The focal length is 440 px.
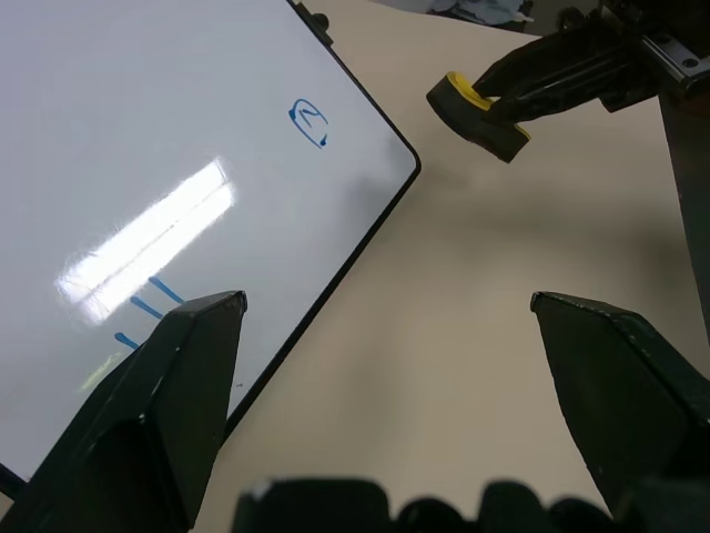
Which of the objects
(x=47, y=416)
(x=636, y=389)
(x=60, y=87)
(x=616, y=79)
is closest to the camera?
(x=636, y=389)

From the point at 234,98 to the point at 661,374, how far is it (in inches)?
8.79

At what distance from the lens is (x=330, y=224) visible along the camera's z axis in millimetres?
240

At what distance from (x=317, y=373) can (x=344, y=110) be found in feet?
0.556

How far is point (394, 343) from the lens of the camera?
0.220m

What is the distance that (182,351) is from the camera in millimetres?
68

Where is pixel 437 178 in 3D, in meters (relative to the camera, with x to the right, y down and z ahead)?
(0.060, -0.066, 0.323)

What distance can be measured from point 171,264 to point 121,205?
1.20 inches

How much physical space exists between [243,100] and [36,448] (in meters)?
0.179

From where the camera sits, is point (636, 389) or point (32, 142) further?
point (32, 142)

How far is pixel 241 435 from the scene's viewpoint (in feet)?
0.584

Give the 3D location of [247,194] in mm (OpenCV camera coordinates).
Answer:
(-53, -36, 214)

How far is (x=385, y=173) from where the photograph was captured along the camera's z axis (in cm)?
28.3

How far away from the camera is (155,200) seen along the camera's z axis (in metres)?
0.185

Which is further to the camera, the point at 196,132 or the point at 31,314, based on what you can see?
the point at 196,132

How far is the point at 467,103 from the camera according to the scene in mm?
225

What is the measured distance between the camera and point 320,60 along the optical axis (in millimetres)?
282

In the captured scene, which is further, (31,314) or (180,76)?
(180,76)

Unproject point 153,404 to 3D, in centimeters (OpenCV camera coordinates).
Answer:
(-2.8, 1.9, 6.0)

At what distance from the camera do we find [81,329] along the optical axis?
153 mm

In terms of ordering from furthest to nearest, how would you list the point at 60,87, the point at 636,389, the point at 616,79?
1. the point at 616,79
2. the point at 60,87
3. the point at 636,389

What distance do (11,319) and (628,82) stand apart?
10.75 inches
